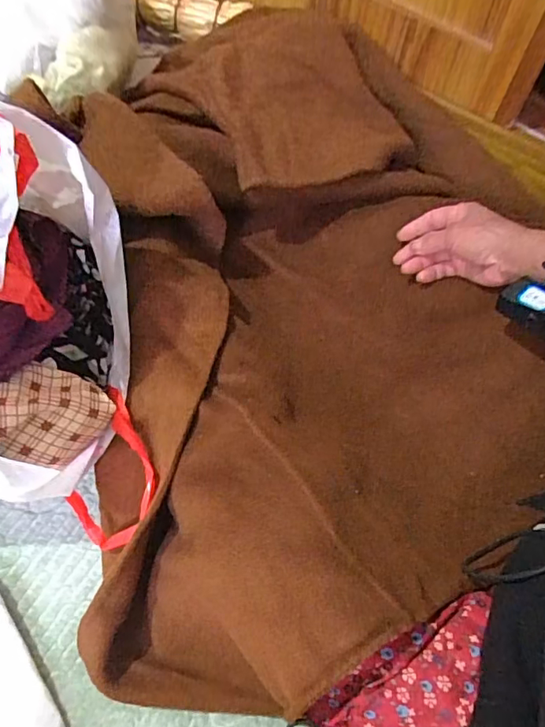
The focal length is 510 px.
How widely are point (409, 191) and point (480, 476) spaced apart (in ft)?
1.18

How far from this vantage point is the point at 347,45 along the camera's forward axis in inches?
28.46

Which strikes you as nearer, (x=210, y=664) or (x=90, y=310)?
(x=210, y=664)

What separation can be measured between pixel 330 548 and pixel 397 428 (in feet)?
0.71

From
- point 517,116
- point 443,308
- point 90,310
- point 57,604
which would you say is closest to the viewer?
point 57,604

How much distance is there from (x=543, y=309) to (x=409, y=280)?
17.3cm

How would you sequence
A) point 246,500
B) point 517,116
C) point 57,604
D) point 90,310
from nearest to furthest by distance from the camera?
1. point 246,500
2. point 57,604
3. point 90,310
4. point 517,116

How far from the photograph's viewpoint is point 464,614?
1.159 ft

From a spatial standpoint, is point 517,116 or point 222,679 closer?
point 222,679

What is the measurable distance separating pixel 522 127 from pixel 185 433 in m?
0.59

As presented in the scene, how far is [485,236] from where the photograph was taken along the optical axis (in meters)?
0.54

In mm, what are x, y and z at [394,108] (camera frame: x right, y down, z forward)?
(150, -289, 728)

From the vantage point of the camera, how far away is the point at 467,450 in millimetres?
502

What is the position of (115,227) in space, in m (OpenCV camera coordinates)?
(-0.135, -0.104, 0.481)

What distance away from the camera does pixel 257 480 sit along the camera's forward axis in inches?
14.78

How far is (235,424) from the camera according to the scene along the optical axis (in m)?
0.42

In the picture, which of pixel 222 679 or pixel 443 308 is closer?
pixel 222 679

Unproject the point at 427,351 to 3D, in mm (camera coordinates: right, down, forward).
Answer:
(164, -1, 558)

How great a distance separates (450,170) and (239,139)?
0.29 m

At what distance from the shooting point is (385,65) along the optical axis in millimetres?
737

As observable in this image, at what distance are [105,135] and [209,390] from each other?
25.2cm

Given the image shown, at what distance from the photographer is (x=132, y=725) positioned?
1.214ft

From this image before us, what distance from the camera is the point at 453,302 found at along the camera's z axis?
1.891ft
